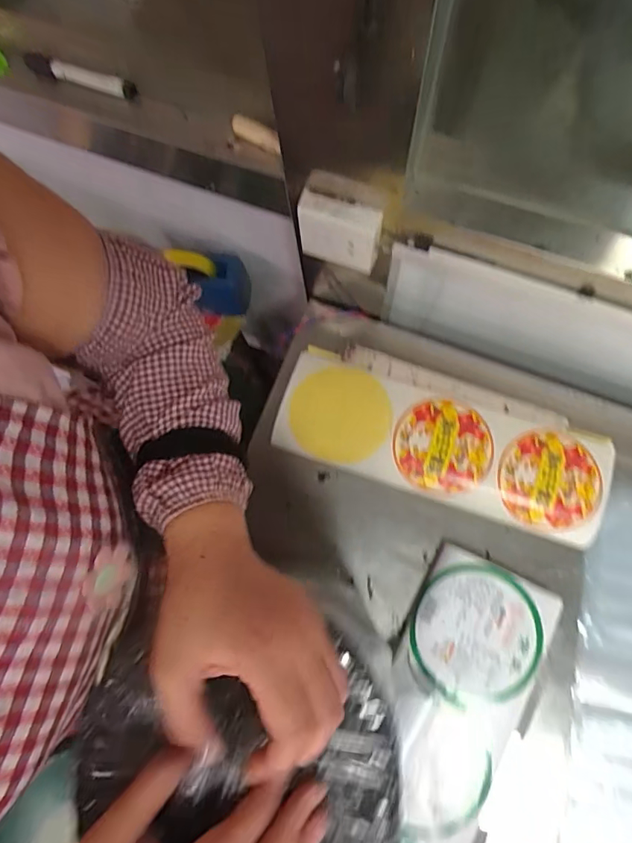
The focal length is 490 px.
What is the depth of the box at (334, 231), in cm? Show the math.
Edge pixels: (297, 215), (379, 241)
Real size across the view ≈ 9.7 cm
Apparent size = √((379 - 297)² + (241 - 215)²) = 86 px
Distance = focal length × real size / apparent size = 490 × 9.7 / 86 = 55.3 cm
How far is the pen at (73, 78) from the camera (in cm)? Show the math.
Edge pixels: (23, 60), (138, 94)
Real size across the view ≈ 13.6 cm
Apparent size = √((138 - 23)² + (94 - 60)²) = 120 px
Distance = focal length × real size / apparent size = 490 × 13.6 / 120 = 55.5 cm
